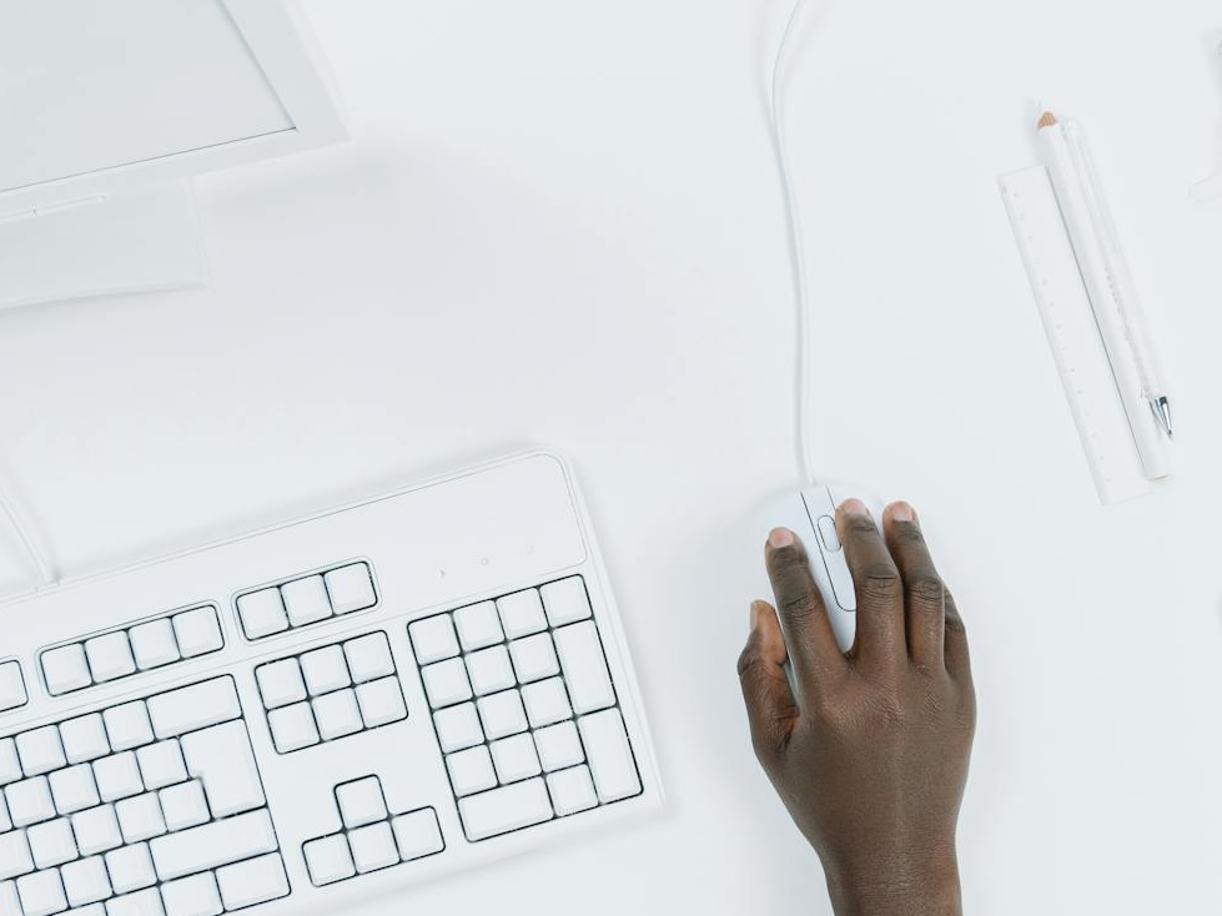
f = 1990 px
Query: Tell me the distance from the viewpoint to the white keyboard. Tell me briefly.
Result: Maybe 31.3 in.
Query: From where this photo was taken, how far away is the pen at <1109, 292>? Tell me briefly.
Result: About 32.5 in.
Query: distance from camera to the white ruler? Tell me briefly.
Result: Estimated at 32.7 in.
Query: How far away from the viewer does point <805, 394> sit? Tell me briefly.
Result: Close to 32.8 in.
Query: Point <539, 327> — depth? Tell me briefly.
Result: 32.8 in from the camera.
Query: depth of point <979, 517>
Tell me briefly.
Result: 32.9 in, roughly.
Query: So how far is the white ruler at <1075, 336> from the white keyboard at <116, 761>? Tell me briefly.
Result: ~16.9 in
